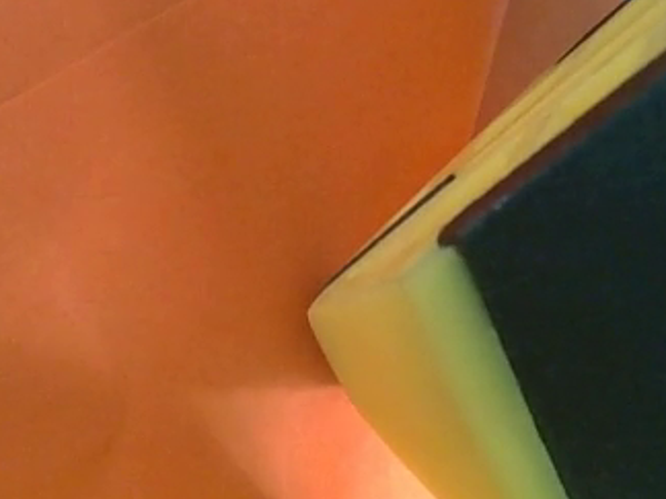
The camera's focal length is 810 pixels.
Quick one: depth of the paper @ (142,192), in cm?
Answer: 7.8 centimeters
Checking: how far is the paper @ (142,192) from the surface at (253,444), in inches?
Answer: 1.2 inches
